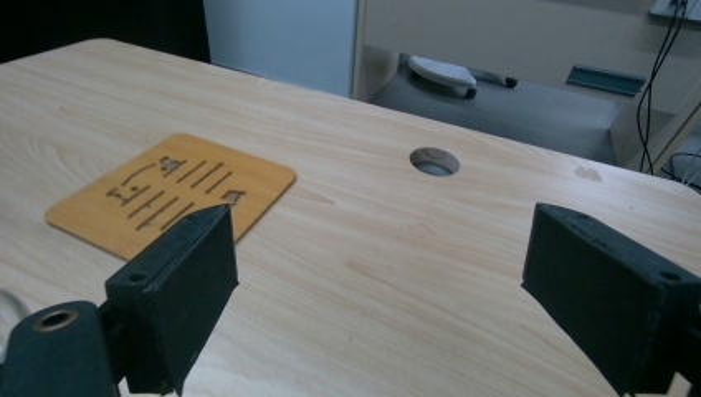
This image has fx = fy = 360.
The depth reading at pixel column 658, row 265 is 6.4 cm.
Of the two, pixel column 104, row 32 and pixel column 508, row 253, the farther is pixel column 104, row 32.
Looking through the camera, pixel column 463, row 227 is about 28.6 cm away.
